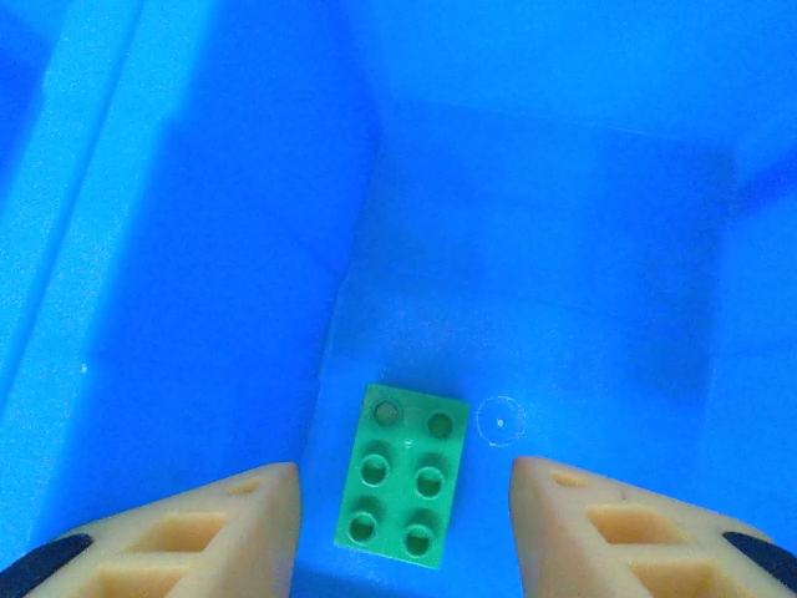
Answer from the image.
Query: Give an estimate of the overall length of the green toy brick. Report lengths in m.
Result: Somewhere around 0.050 m.
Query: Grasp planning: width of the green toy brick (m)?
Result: Approximately 0.034 m.
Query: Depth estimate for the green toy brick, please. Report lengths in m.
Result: I'd estimate 0.153 m.
